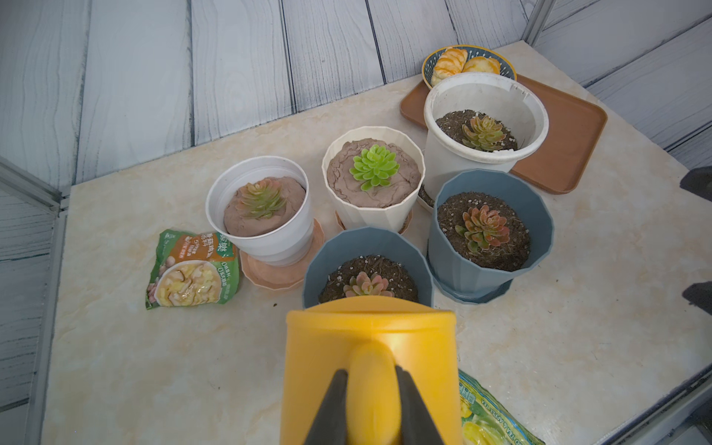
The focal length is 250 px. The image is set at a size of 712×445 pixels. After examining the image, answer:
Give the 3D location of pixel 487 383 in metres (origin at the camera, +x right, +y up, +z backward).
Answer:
(0.162, -0.183, -0.329)

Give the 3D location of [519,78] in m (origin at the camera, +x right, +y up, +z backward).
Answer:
(0.370, 0.352, -0.595)

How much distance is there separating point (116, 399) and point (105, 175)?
0.42m

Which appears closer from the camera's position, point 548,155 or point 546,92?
point 548,155

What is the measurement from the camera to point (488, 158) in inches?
12.27

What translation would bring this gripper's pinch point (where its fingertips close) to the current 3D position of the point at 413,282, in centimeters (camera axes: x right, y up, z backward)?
(5.9, -0.3, -20.7)

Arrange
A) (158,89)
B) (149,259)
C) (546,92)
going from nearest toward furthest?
(149,259)
(158,89)
(546,92)

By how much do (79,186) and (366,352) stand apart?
2.295 feet

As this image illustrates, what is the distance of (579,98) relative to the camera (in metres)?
0.55

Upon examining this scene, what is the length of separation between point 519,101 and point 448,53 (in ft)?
0.89

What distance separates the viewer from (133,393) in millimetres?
329

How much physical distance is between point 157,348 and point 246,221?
22.3 cm

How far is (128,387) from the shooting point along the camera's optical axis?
333 millimetres

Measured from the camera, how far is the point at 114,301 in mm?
385

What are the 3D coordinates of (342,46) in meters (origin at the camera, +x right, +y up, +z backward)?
(-0.046, 0.372, -0.523)

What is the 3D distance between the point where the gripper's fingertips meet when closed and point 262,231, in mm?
260

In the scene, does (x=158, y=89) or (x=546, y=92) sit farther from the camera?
(x=546, y=92)

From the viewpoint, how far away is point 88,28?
1.199 feet

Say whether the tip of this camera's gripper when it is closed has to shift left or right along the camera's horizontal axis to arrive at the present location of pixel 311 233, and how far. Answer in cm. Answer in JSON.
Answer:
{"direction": "left", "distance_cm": 8.2}

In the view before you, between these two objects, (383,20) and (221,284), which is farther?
(383,20)

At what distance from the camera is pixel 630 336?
1.162ft

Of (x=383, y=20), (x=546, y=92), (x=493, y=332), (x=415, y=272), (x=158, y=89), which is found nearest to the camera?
(x=415, y=272)

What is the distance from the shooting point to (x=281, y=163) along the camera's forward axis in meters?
0.35

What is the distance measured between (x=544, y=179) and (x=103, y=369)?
760 mm

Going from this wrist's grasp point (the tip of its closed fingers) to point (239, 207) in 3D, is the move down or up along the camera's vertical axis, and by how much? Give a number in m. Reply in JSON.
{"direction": "up", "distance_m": 0.085}

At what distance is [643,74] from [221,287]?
90.7cm

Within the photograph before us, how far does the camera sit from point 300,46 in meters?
0.49
